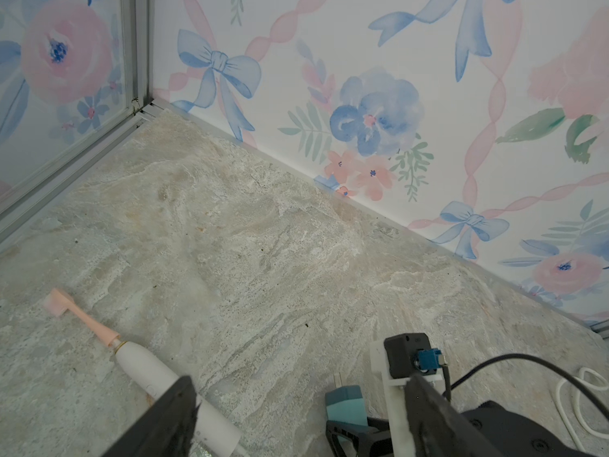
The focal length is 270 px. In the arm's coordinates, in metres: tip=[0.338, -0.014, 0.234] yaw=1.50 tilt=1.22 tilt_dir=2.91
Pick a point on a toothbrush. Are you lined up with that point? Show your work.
Toothbrush: at (146, 370)
Spot straight below the gripper: (202, 448)
Gap right in the image ≈ -0.065 m
Gap up in the image ≈ 0.054 m
Image right, in the arm's axes = (cos(yaw), sin(yaw)) = (cos(1.50), sin(1.50)) = (0.071, 0.997)
Image up, in the arm's axes = (-sin(yaw), cos(yaw)) = (-0.997, 0.071)
Move = gap right * image right + gap up * image up = -0.065 * (0.071, 0.997) + 0.054 * (-0.997, 0.071) = (-0.058, -0.061) m
New position = tip + move = (0.338, -0.014) + (-0.058, -0.061) = (0.280, -0.075) m
Distance to move = sqrt((-0.058)^2 + (-0.061)^2) = 0.084 m
Lined up (within 0.02 m)? 0.084 >= 0.02, so no
